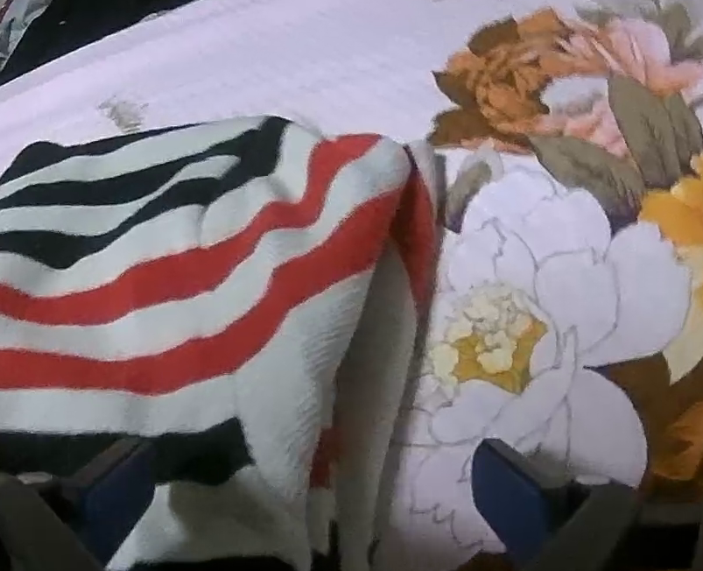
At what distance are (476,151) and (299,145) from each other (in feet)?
0.242

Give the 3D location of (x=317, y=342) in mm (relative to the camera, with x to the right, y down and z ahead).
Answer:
(-9, 15, 171)

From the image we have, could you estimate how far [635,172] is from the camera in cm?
22.8

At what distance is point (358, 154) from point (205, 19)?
28.1 cm

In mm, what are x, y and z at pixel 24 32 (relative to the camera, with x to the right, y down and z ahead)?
(-656, -518, 1137)

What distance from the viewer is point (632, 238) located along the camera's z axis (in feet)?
0.693

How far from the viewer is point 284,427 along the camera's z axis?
14.9 centimetres

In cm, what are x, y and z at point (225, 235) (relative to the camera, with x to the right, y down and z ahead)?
(-4.3, -1.7, 21.9)

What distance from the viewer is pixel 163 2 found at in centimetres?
106.7

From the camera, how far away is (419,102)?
0.296 metres

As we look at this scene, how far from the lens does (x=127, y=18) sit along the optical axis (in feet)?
3.418

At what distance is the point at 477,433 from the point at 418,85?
0.184m

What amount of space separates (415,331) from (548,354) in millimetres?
44

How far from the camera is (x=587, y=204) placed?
0.744ft

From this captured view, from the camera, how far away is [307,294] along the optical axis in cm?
18.6

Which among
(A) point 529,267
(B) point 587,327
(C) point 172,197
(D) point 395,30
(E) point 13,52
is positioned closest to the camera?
(B) point 587,327

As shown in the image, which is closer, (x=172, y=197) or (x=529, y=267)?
(x=529, y=267)

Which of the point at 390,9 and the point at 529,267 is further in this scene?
the point at 390,9

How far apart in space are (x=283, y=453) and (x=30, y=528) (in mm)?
77

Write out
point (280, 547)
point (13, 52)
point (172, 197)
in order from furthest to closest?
point (13, 52) > point (172, 197) > point (280, 547)

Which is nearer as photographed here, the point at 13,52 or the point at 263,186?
the point at 263,186

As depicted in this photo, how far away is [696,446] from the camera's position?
0.161 metres

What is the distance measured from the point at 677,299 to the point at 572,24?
0.175 m
